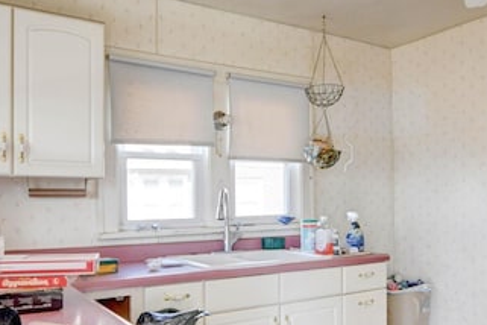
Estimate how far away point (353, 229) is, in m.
3.170
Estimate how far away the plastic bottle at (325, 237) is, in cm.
300.2
